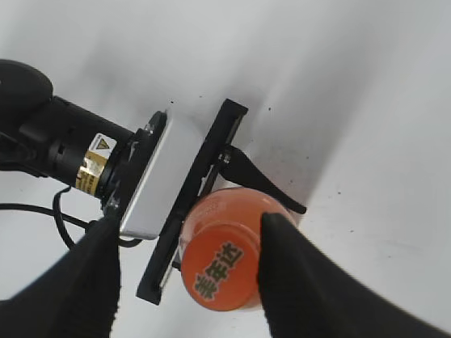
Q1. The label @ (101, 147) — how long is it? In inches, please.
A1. 1.6 in

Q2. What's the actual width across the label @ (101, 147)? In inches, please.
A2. 0.6 in

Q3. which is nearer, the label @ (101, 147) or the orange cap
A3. The orange cap

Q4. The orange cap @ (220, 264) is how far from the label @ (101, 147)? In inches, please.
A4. 6.1 in

